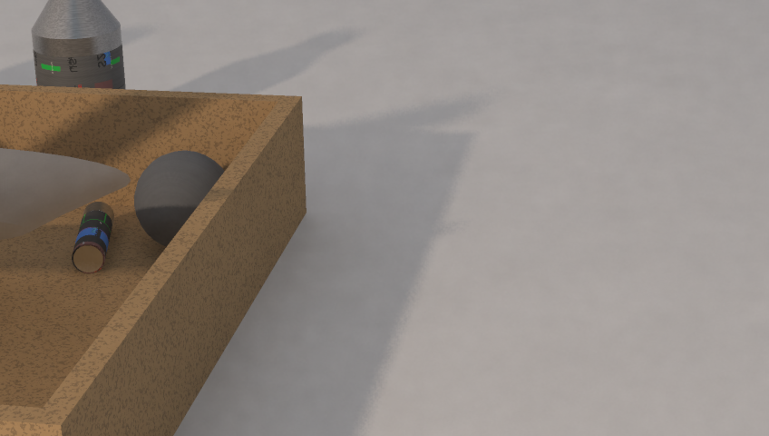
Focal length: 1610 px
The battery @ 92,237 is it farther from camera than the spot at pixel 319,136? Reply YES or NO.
NO
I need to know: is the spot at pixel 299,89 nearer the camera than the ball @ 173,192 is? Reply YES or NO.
NO
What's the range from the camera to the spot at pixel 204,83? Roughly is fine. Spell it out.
one thousand two hundred forty-one millimetres
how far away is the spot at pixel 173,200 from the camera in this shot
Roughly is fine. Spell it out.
eight hundred ninety-eight millimetres
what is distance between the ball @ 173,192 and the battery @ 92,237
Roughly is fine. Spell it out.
fifty-three millimetres
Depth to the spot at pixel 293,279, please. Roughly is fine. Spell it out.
eight hundred ninety-eight millimetres
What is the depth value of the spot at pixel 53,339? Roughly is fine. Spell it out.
eight hundred twenty-seven millimetres
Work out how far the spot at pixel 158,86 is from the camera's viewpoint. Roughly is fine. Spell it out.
one thousand two hundred thirty-five millimetres
